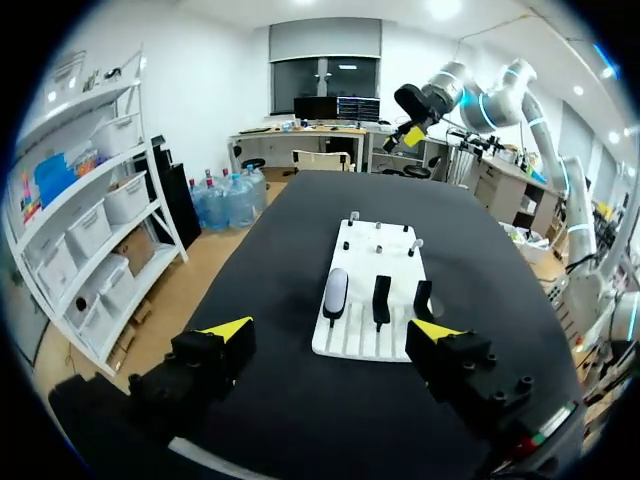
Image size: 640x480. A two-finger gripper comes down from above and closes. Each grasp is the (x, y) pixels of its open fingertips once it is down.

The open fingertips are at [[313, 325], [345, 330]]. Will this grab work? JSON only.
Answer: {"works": false, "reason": "misses"}

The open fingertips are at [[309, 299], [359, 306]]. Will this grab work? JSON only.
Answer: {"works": true}

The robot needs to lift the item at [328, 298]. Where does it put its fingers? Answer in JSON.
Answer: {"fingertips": [[317, 297], [353, 302]]}

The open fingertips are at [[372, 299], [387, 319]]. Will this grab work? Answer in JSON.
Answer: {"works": false, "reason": "too_narrow"}

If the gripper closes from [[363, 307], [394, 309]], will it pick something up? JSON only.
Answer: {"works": true}

